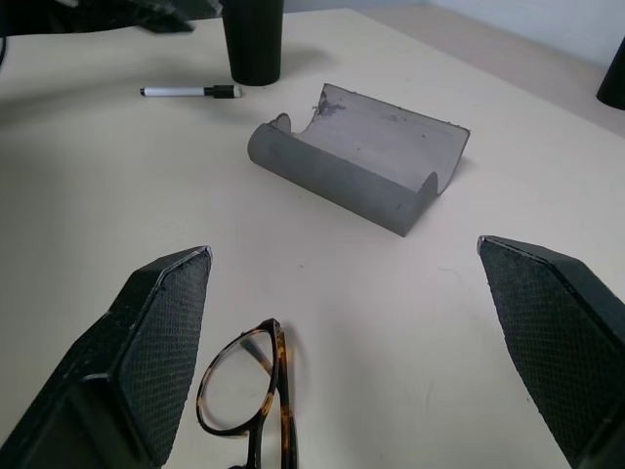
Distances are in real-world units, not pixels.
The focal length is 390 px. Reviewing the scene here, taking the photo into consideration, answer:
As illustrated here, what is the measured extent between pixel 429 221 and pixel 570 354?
227 mm

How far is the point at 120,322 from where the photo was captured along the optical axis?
0.064 metres

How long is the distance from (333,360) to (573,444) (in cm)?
14.1

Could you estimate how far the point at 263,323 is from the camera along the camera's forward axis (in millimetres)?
212

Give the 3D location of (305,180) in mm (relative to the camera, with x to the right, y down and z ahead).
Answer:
(0, -42, 313)

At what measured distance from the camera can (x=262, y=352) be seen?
203mm

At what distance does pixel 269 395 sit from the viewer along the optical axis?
17.0 centimetres

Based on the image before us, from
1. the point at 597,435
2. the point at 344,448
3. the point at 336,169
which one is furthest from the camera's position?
the point at 336,169

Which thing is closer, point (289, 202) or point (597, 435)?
point (597, 435)

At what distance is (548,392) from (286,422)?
13.1cm

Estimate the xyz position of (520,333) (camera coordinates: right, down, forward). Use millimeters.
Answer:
(46, 22, 82)

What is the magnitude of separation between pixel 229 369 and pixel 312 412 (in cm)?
4.7

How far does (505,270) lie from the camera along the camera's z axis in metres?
0.089

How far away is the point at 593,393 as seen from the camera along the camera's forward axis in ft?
0.203

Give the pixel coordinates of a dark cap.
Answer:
(224, 92)

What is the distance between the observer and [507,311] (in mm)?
88

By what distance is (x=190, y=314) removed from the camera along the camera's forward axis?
8.6 cm

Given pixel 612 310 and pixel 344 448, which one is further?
pixel 344 448
